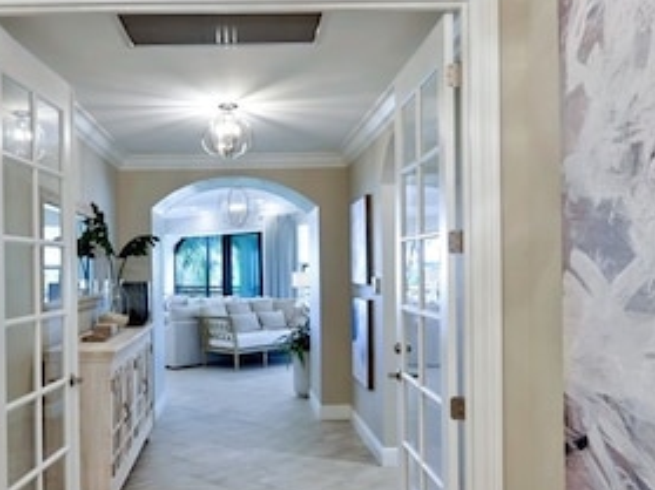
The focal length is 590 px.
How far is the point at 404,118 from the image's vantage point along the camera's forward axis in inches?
109

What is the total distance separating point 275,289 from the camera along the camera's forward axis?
10500mm

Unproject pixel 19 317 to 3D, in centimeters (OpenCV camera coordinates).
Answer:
(-122, 29, 217)

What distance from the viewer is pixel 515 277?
2053mm

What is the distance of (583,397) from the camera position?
66.2 inches

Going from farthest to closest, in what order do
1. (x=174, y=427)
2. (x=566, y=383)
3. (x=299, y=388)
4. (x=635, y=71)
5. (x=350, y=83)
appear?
1. (x=299, y=388)
2. (x=174, y=427)
3. (x=350, y=83)
4. (x=566, y=383)
5. (x=635, y=71)

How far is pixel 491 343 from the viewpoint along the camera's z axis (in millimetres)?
2039

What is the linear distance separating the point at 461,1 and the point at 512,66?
28 centimetres

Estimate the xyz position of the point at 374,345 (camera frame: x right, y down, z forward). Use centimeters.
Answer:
(31, 77, 454)

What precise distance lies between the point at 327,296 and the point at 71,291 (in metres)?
3.10

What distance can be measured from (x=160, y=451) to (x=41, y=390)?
2.29 meters

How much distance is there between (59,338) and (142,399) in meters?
1.90

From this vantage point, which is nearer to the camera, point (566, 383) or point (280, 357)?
point (566, 383)

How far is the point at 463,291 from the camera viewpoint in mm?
2109

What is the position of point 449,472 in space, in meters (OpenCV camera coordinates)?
(0.41, 0.81, 2.13)

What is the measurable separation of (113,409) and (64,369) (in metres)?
0.83

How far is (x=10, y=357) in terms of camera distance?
2.11 meters

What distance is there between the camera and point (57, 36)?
2663mm

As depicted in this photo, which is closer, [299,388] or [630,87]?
[630,87]

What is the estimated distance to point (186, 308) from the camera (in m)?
8.62

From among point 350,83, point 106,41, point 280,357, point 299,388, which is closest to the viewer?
point 106,41

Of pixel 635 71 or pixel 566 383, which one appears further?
pixel 566 383

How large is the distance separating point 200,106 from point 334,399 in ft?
9.75
